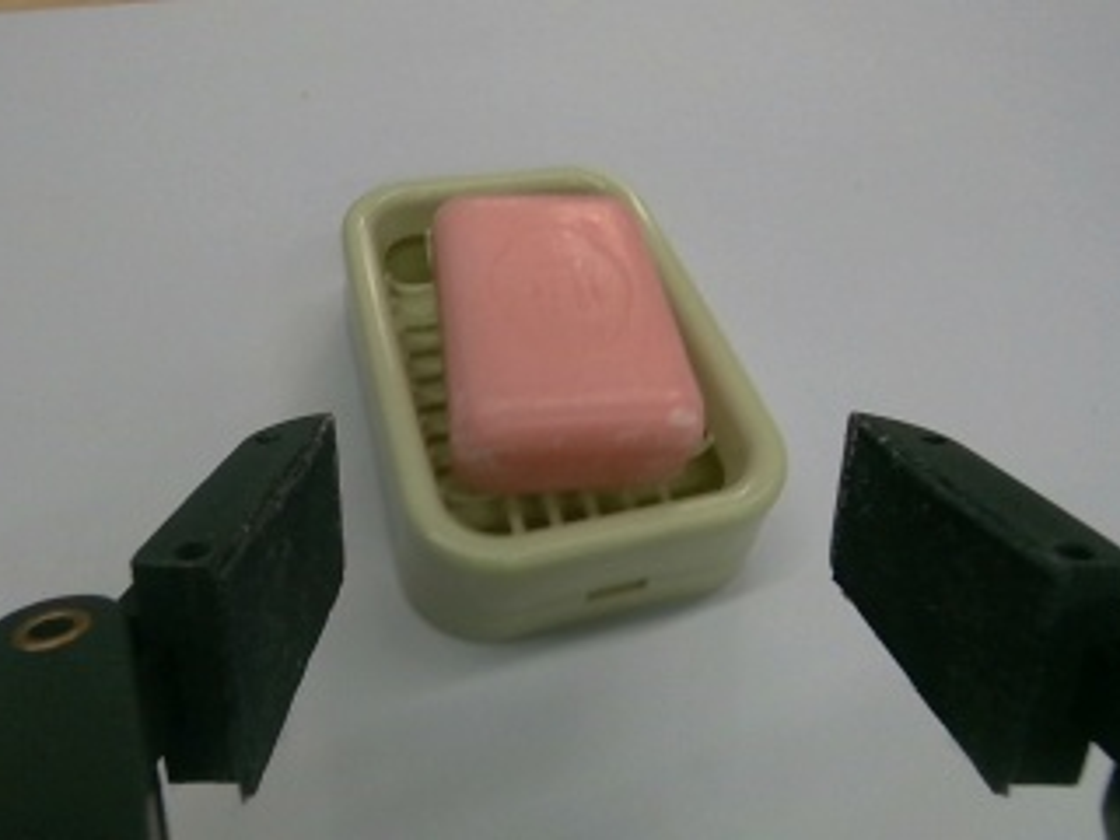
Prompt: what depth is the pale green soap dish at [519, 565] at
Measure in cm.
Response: About 14.7 cm.

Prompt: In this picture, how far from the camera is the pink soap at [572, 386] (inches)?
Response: Roughly 6.0 in.

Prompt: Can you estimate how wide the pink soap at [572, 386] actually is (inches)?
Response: My estimate is 2.0 in.

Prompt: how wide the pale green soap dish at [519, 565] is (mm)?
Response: I'd estimate 85 mm.

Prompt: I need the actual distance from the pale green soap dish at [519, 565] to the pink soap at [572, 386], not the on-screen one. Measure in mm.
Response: They're about 37 mm apart.

